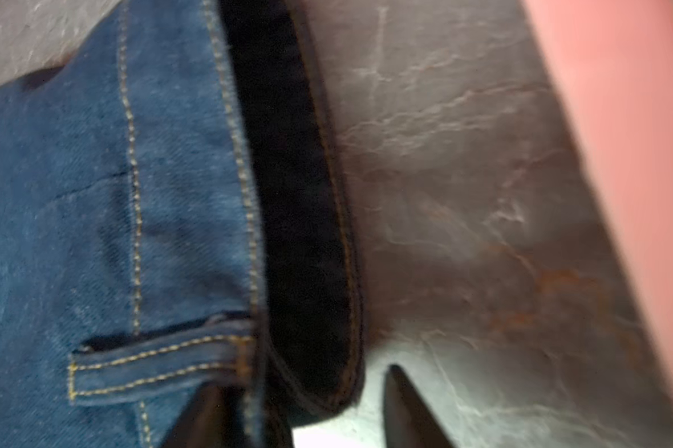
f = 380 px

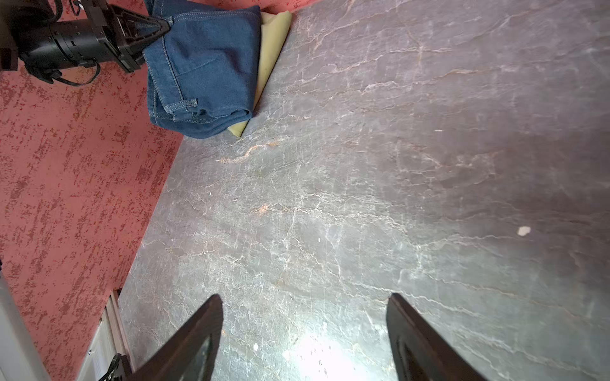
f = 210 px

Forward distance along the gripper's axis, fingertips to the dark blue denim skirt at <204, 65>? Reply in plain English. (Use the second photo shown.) Projected onto the approach axis, the distance from the fingertips to the dark blue denim skirt at <204, 65> comes to 14.8 inches.
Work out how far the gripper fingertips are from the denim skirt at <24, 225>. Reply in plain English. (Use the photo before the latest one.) The distance from the fingertips to the denim skirt at <24, 225> is 5.9 inches.
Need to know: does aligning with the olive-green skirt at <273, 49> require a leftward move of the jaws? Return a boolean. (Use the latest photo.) True
